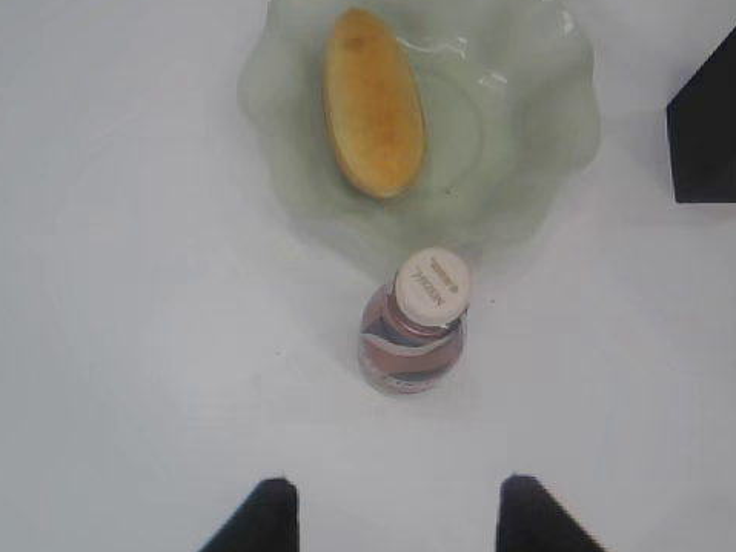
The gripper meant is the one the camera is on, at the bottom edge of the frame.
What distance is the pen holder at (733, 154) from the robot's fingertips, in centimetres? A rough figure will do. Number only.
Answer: 40
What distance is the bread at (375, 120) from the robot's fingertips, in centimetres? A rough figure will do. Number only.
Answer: 36
